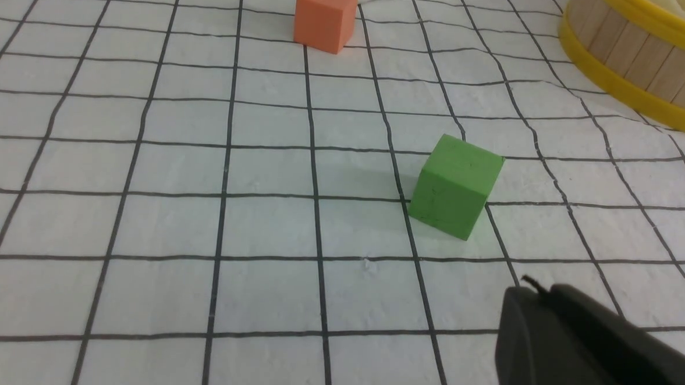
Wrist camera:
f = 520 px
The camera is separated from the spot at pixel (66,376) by 7.9 inches.
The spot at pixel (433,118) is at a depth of 13.6 inches.
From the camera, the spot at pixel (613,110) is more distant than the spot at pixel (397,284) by 5.1 inches.
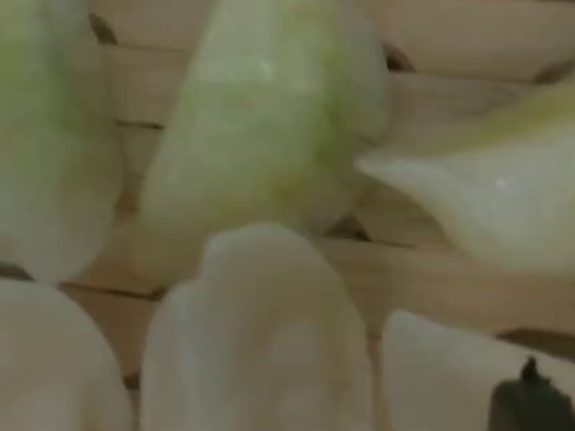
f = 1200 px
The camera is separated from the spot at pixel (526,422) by 4.1 inches.
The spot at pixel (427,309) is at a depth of 6.9 inches.
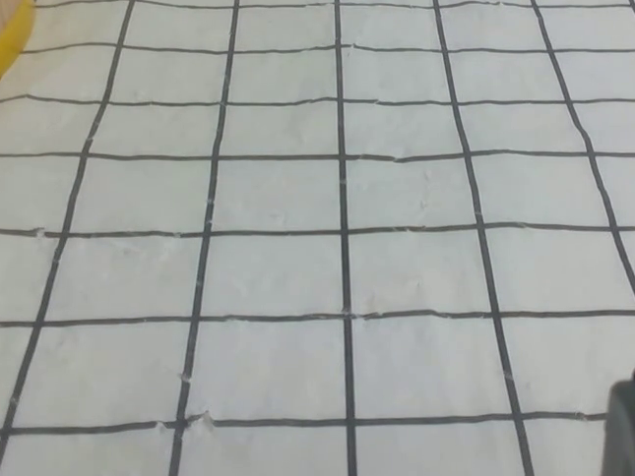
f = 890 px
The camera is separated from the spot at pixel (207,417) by 10.1 inches.
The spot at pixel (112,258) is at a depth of 12.0 inches.
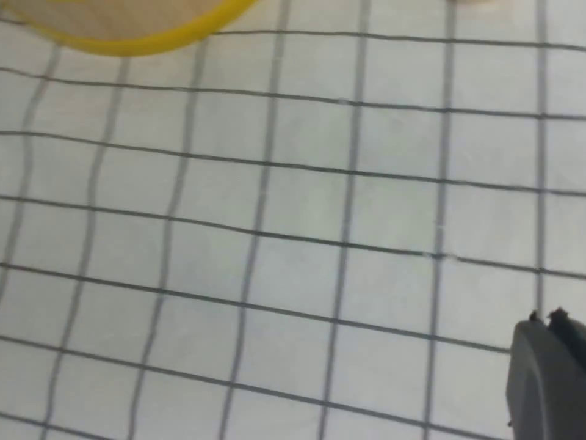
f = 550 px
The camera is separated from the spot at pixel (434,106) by 11.7 inches.
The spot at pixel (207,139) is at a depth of 12.7 inches.
